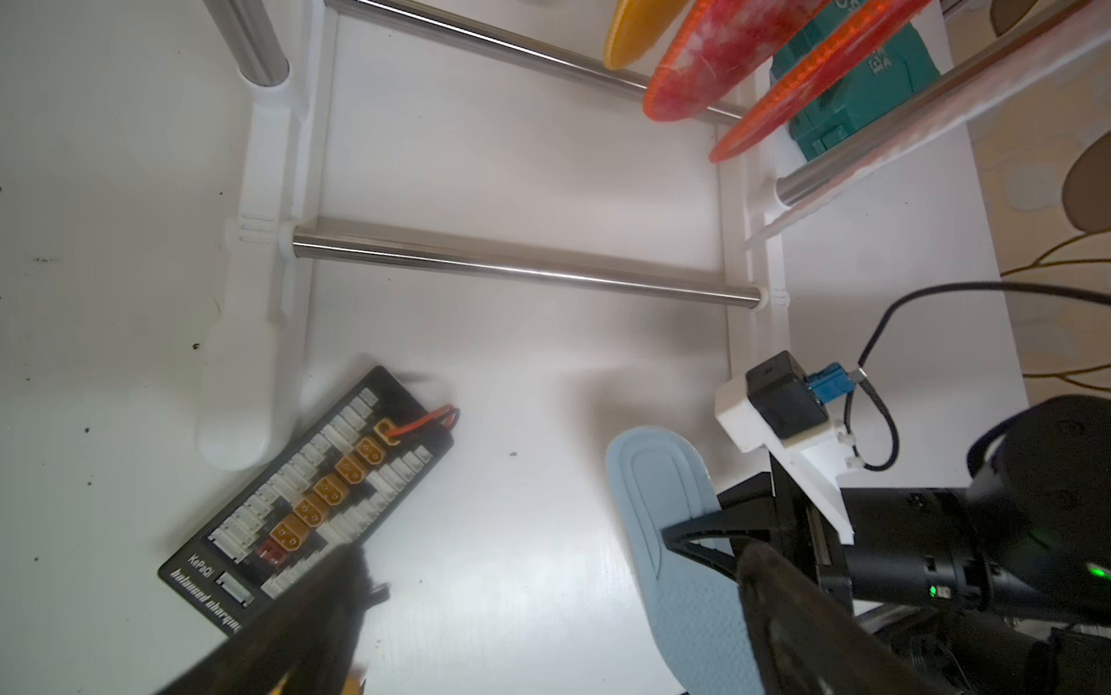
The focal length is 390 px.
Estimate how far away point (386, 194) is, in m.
0.271
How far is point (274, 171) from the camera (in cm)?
21.3
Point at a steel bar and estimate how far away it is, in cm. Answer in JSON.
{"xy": [314, 244], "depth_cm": 22.2}
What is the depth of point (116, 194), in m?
0.221
